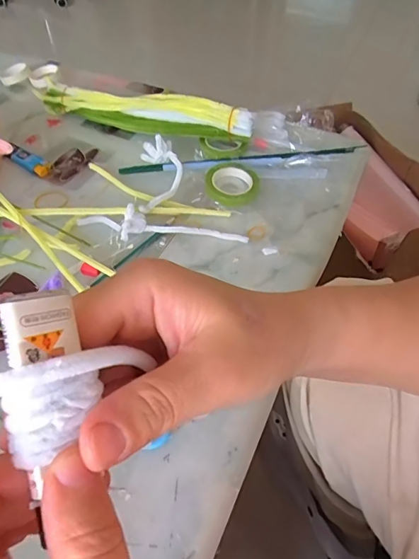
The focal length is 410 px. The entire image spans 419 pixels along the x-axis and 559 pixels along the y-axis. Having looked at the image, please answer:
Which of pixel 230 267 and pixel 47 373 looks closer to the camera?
pixel 47 373

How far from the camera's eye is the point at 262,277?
0.42m

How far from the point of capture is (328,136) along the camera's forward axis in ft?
1.89

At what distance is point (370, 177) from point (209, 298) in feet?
2.39

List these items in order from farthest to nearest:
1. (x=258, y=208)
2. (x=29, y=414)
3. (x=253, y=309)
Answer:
(x=258, y=208) > (x=253, y=309) > (x=29, y=414)

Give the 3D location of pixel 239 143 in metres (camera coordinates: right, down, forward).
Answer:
(0.040, -0.179, 0.542)

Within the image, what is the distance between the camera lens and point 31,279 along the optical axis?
0.41 m

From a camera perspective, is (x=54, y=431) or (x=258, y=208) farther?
(x=258, y=208)

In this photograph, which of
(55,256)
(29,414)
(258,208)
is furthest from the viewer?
(258,208)

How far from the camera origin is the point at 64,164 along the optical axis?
537 mm

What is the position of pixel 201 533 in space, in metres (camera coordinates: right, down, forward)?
(-0.006, 0.174, 0.280)

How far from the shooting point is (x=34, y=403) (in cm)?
12.4

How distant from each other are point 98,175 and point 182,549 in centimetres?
41.3

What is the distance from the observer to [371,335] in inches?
7.91

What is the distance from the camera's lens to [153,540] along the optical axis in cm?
27.5

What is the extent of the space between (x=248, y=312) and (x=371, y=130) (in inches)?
30.51

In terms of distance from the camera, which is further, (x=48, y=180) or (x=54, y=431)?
(x=48, y=180)

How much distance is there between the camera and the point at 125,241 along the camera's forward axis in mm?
443

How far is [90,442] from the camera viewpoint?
12.2 cm

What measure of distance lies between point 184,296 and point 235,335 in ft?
0.08

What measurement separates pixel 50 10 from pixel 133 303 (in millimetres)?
2866

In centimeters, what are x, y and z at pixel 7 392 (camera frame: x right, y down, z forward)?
(-6.1, 3.4, 12.5)

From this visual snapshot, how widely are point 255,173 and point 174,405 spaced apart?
392 millimetres
